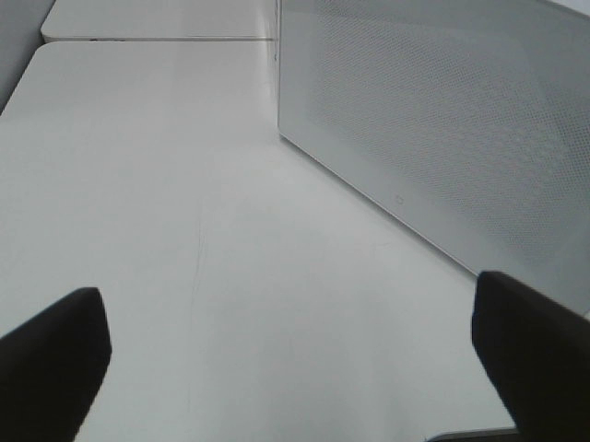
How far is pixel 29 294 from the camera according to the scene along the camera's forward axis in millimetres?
401

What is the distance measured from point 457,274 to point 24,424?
0.388 m

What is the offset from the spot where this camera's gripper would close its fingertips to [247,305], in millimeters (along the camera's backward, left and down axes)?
(-275, 40, 59)

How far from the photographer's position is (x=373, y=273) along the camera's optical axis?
41.8 centimetres

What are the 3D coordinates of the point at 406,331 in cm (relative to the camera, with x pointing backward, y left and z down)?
(-38.0, -9.4, 10.9)

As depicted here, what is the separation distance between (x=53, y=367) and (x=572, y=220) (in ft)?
1.079

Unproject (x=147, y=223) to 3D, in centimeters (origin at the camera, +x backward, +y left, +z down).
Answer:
(-45.6, 14.6, 2.2)

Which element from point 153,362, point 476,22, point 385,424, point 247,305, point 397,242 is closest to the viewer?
point 476,22

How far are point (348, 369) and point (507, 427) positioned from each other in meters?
0.119

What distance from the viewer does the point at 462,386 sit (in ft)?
1.152

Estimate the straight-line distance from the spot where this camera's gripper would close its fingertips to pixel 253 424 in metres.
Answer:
0.248

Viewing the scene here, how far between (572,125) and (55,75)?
0.619 m

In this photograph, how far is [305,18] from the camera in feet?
1.374

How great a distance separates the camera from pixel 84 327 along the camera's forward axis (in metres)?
0.108

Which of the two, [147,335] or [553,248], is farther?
[147,335]

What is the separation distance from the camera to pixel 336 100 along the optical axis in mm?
441

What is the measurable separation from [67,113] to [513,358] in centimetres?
59.3

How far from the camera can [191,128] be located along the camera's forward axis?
0.556m

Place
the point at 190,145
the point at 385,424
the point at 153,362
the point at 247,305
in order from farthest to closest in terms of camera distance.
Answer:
the point at 190,145
the point at 247,305
the point at 153,362
the point at 385,424

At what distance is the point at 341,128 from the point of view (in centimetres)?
45.5

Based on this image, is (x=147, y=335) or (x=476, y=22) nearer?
(x=476, y=22)

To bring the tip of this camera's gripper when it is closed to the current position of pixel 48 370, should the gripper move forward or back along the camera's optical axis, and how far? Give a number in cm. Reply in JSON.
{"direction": "back", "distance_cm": 2.7}

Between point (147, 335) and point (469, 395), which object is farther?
point (147, 335)

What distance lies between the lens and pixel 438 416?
336mm

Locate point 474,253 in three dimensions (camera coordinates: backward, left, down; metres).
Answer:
(-0.410, -0.162, 0.047)

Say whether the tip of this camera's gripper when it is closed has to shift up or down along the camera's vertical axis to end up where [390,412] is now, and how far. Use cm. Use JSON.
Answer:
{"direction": "down", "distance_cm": 12.4}

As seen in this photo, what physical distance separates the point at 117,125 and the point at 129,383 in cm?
32.4
